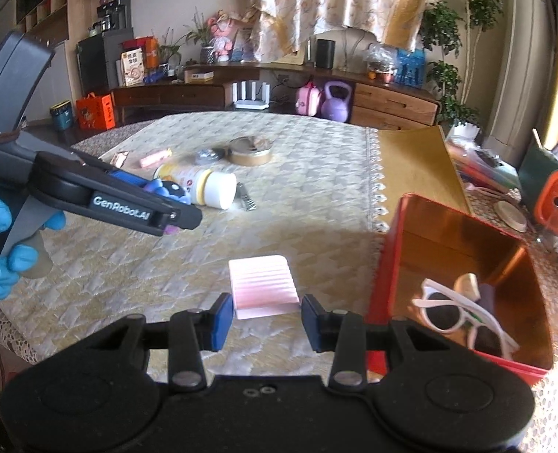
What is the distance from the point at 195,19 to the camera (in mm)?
1621

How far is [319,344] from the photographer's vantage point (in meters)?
0.094

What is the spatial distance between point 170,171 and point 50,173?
0.778ft

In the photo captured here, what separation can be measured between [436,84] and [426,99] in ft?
0.880

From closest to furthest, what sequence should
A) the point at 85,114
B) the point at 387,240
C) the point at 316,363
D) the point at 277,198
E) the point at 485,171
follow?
the point at 316,363 < the point at 387,240 < the point at 277,198 < the point at 485,171 < the point at 85,114

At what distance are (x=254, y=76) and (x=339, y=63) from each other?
23.29 inches

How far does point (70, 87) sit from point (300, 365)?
3194 millimetres

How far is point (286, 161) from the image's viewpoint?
44.7 cm

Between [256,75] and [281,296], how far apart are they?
6.170 ft

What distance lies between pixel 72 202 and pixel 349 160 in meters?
0.441

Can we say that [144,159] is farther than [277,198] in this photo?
Yes

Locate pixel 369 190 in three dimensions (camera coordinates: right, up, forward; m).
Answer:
(0.135, 0.055, 0.395)

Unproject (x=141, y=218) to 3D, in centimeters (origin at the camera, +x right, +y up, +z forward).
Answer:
(-7.3, 0.4, 13.3)

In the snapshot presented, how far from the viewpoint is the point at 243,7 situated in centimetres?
147.6

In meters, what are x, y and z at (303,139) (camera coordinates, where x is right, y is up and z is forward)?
(0.051, 0.174, 0.529)

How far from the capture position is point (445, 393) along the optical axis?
4.4 cm

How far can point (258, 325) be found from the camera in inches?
8.59

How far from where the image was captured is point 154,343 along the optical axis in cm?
7.9

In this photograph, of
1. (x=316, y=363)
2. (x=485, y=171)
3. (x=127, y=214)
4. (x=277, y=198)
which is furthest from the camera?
(x=485, y=171)

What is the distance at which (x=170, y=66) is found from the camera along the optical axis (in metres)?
1.886

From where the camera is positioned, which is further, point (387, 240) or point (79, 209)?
point (387, 240)

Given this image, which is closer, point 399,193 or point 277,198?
point 277,198

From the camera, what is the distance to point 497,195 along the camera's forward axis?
435mm
